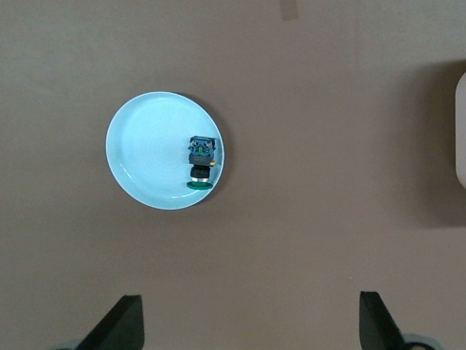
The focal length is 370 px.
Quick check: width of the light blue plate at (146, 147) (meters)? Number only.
0.185
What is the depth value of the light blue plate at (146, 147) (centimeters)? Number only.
58.1
